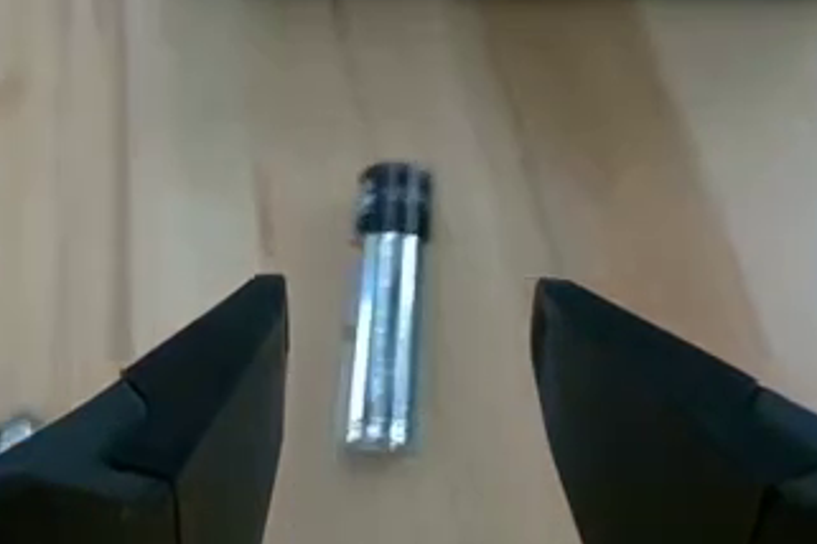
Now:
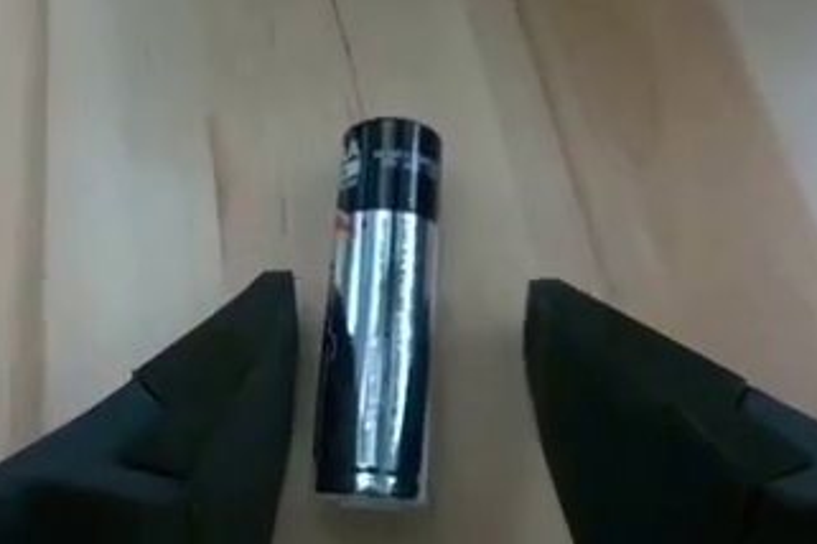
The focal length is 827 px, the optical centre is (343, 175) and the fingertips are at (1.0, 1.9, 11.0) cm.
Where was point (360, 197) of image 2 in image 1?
[371, 222]
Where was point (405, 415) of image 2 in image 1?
[403, 385]
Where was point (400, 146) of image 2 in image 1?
[402, 184]
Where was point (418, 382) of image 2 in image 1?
[413, 360]
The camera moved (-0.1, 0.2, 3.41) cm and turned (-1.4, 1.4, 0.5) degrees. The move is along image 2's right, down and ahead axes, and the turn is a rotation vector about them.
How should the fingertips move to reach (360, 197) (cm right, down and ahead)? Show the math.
Same point in image 1: (371, 222)
Lens distortion: small
Without the rotation = (371, 222) rotated by (1.4, -1.4, -0.5) degrees = (351, 202)
Shift in x = 351 − 360 = -9 px, too small to triangulate
Depth ≈ 11.1 cm
Right of the camera = (x − centre x) × depth / focal length = (360 − 343) × 11.1 / 827 = 0.2 cm
Down from the camera = (y − centre y) × depth / focal length = (197 − 175) × 11.1 / 827 = 0.3 cm
Offset = (right, down, depth) − fingertips = (0.2, 0.3, 11.1) − (1.0, 1.9, 11.0) = (-0.8, -1.6, 0.1) cm
Between the fingers? maybe
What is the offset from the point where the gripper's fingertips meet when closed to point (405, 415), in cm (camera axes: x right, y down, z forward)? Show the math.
Same point in image 1: (403, 385)
Lens distortion: small
Without the rotation = (403, 385) rotated by (1.4, -1.4, -0.5) degrees = (384, 363)
Shift in y = 363 − 415 = -52 px
Pixels from centre = 363 − 175 = 188 px
Depth = (focal length × move down − pixels from centre × move ahead) / shift = (827 × 0.2 − 188 × 3.41) / (-52) = (165.4 − 641.08) / (-52) = -475.68 / (-52) = 9.1 cm
Right of the camera = (x − centre x) × depth / focal length = (405 − 343) × 9.1 / 827 = 0.7 cm
Down from the camera = (y − centre y) × depth / focal length = (415 − 175) × 9.1 / 827 = 2.6 cm
Offset = (right, down, depth) − fingertips = (0.7, 2.6, 9.1) − (1.0, 1.9, 11.0) = (-0.3, 0.7, -1.9) cm
Between the fingers? yes
